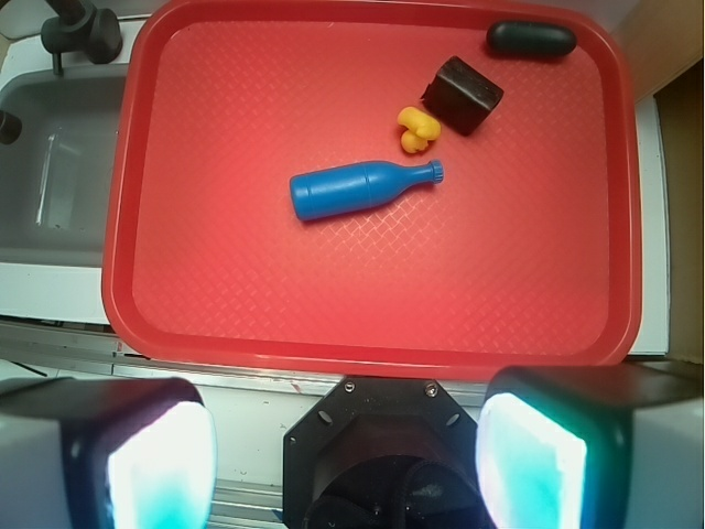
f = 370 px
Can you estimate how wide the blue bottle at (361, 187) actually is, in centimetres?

That'd be about 3.7 cm.

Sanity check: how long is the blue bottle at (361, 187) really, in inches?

That's around 4.9 in.

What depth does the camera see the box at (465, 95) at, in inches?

Somewhere near 11.1 in.

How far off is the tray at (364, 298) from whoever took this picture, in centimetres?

Its depth is about 30.6 cm.

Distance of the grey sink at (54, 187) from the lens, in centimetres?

Looks like 34.9 cm.

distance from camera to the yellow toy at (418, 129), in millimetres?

Close to 300 mm.

